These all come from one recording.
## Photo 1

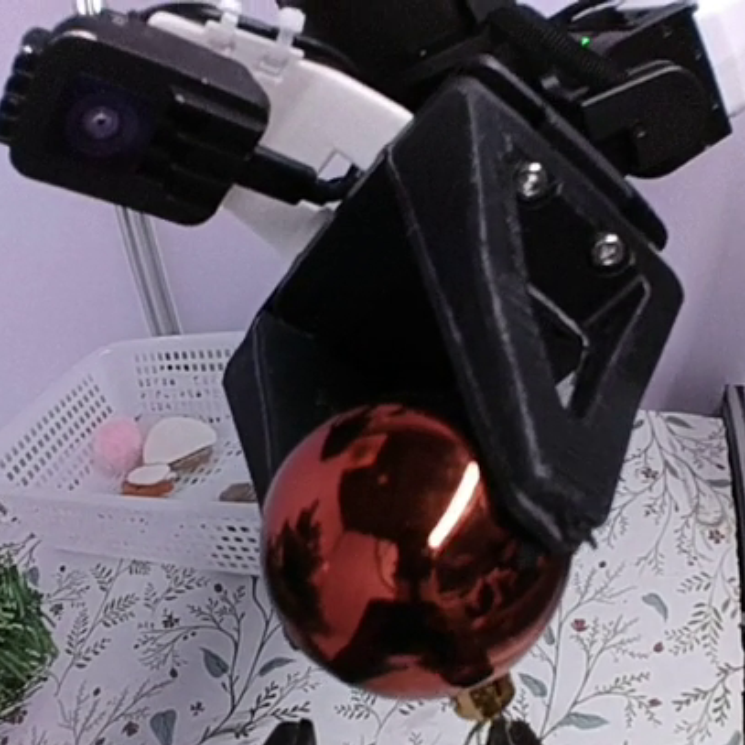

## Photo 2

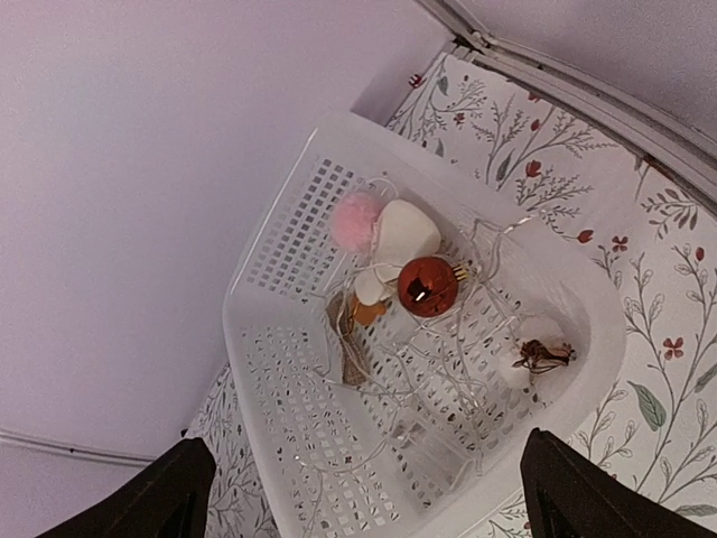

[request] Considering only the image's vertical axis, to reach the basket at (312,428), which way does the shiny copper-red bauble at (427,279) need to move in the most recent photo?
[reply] Down
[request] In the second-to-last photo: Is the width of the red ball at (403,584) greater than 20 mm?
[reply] Yes
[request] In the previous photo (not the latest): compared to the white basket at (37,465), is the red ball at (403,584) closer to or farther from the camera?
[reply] Closer
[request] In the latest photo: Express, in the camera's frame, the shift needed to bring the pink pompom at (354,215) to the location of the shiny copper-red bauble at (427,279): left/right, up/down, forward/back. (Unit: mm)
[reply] Right: 55 mm, then down: 59 mm, then back: 91 mm
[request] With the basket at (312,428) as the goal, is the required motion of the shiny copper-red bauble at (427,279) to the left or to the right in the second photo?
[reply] Left
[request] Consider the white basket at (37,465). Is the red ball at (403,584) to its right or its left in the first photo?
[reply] Right
